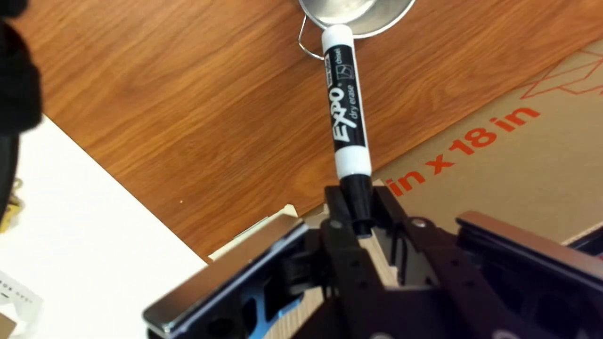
From this vantage point, how far off is the marker at x=348, y=103?
[A] 17.8 centimetres
[B] 26.1 centimetres
[A]
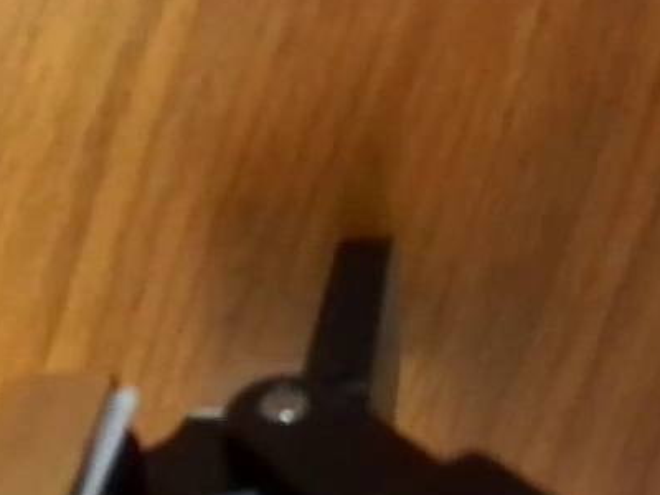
From this vantage point, how far off is the spot at x=159, y=289?
[A] 16.4 centimetres
[B] 26.8 centimetres
[A]
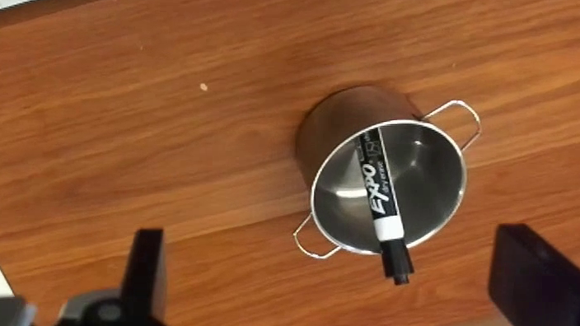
From this vantage point, how far off is the marker at x=378, y=180?
[A] 17.0 centimetres
[B] 25.8 centimetres
[C] 39.2 centimetres
[D] 11.2 centimetres
[C]
